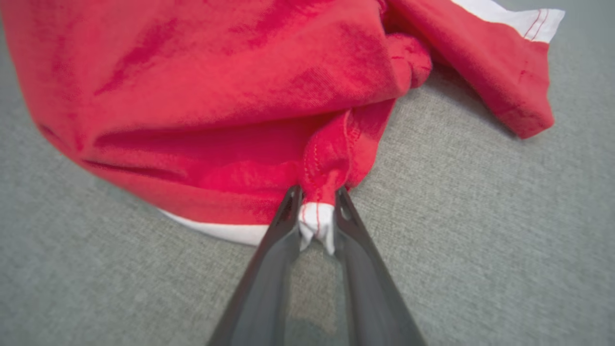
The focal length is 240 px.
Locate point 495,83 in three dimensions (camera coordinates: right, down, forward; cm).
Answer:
(8.3, -3.9, 10.2)

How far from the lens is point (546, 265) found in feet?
0.279

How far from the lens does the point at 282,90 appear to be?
0.251 feet

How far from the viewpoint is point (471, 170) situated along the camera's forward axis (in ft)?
0.336

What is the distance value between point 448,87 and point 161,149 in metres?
0.139

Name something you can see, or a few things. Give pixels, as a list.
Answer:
- garment (216, 86)

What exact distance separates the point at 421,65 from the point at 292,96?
2.55 inches

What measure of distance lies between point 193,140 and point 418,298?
0.323ft

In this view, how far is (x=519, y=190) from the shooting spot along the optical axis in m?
0.099

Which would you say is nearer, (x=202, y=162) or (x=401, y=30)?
(x=202, y=162)

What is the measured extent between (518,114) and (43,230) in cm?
20.8

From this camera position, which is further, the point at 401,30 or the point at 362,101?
the point at 401,30

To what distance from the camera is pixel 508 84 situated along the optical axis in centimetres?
10.1

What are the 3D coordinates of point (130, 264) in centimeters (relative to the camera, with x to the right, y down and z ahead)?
(-6.4, 3.3, 8.3)

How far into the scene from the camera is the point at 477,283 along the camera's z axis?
0.082 metres

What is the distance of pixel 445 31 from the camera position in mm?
98

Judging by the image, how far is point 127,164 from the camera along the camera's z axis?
0.269 feet
